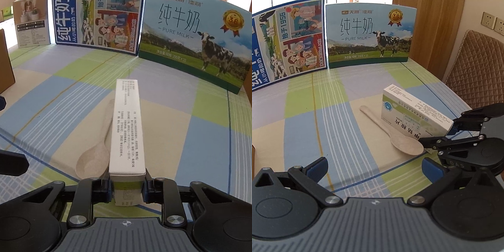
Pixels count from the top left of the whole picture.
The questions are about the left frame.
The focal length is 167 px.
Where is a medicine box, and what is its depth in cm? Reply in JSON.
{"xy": [127, 131], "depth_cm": 12.2}
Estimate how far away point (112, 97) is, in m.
0.28
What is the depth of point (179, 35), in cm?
31.9
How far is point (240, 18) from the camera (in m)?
0.22
